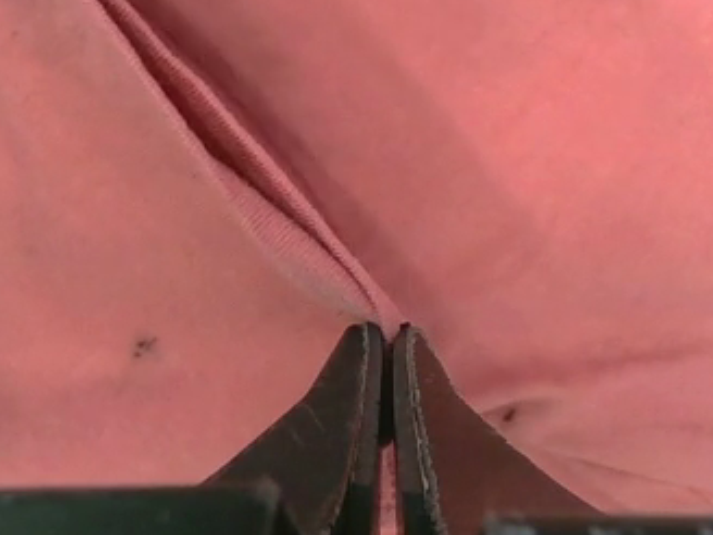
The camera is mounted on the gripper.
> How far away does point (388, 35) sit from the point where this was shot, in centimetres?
Estimated at 18.8 cm.
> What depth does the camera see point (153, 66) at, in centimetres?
Roughly 18.3 cm.
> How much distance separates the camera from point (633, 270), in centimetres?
It's about 19.4 cm away.
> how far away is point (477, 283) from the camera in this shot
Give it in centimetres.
Estimated at 19.7 cm.
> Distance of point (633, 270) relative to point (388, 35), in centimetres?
About 7.7 cm.
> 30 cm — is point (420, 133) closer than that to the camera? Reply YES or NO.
YES
